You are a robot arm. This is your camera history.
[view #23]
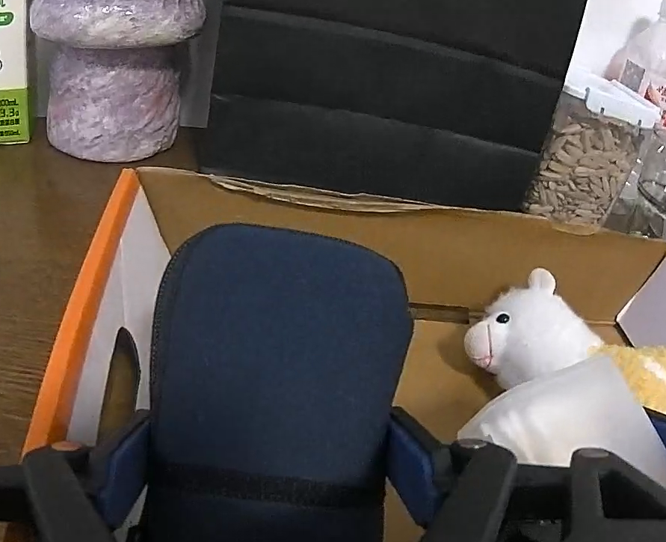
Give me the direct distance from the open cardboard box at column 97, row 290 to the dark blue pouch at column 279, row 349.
Approx. 78 mm.
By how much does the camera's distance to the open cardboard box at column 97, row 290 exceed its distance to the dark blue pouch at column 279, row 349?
Approx. 39 mm.
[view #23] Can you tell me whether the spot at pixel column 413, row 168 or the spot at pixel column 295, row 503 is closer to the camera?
The spot at pixel column 295, row 503.
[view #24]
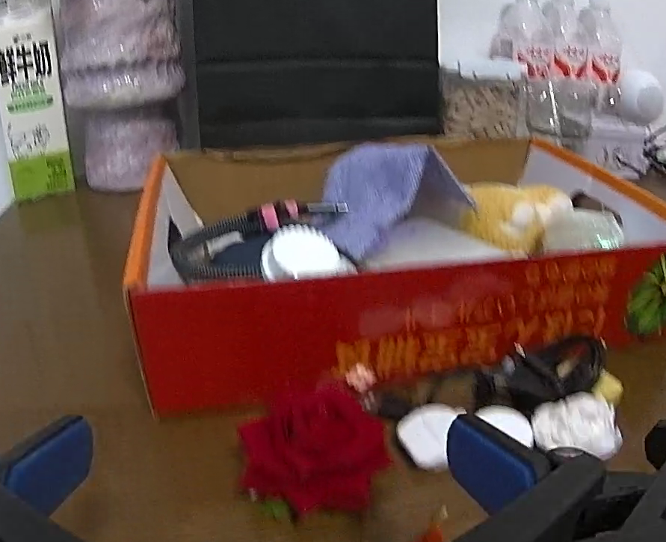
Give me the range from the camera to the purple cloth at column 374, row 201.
Approx. 352 mm.
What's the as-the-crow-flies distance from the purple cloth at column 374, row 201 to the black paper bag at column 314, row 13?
Approx. 282 mm.
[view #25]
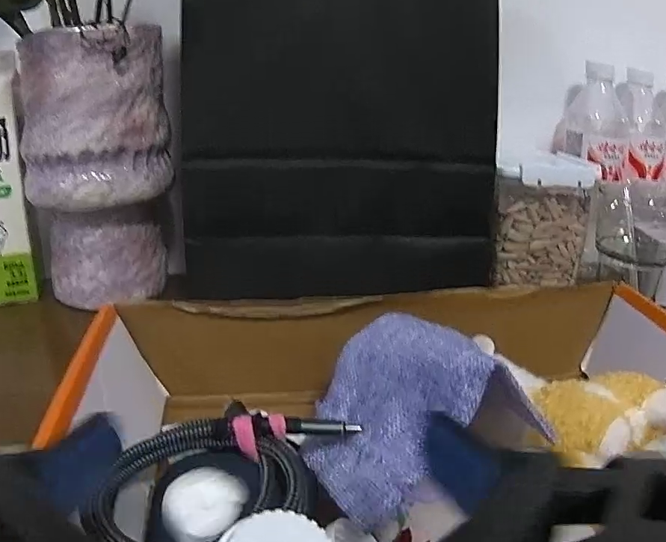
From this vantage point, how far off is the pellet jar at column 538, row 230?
Approx. 477 mm.
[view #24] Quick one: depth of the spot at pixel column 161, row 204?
Approx. 337 mm.
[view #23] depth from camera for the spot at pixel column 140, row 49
Approx. 357 mm.
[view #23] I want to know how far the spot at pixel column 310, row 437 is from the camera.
Approx. 131 mm.
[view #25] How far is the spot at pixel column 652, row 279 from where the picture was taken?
Approx. 479 mm.
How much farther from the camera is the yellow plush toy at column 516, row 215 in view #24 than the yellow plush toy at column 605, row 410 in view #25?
124 mm.
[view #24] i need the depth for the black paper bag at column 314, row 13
Approx. 527 mm.
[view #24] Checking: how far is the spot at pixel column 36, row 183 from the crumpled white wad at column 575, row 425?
Approx. 573 mm.
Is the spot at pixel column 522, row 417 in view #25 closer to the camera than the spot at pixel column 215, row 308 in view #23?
No.
